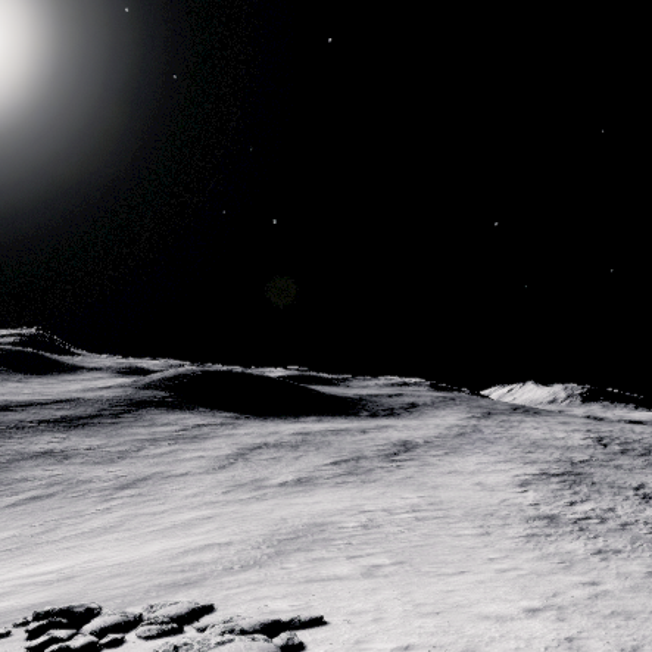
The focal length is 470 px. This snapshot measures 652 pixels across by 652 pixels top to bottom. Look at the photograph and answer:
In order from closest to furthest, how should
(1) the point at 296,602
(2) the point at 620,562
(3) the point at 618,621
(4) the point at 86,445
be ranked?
(3) the point at 618,621, (1) the point at 296,602, (2) the point at 620,562, (4) the point at 86,445

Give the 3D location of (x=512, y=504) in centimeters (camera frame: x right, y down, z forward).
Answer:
(1220, 1182, 2871)

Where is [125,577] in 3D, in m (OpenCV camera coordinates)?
(-7.52, 9.75, 17.97)

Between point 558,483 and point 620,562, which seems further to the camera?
point 558,483

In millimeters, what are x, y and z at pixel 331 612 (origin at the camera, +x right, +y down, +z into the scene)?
(175, 7224, 11178)

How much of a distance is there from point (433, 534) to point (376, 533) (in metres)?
2.81

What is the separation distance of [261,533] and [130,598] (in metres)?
9.99

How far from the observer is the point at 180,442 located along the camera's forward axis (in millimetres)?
64109

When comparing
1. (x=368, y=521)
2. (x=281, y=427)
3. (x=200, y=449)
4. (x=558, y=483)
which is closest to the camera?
(x=368, y=521)

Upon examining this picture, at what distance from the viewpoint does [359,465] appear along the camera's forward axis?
4623 cm

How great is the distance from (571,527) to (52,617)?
21.7 m

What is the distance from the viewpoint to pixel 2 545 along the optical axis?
29.5m

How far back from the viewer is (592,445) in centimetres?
6045

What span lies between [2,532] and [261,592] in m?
28.4

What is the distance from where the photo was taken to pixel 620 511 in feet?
86.9

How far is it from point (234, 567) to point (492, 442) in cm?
5170

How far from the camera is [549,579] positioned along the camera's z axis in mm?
12947

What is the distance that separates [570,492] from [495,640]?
29652mm

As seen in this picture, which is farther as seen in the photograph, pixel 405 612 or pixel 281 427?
pixel 281 427

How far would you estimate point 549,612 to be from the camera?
395 inches

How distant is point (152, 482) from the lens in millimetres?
44271

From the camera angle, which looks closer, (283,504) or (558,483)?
(283,504)

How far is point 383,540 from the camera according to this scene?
20.3 metres
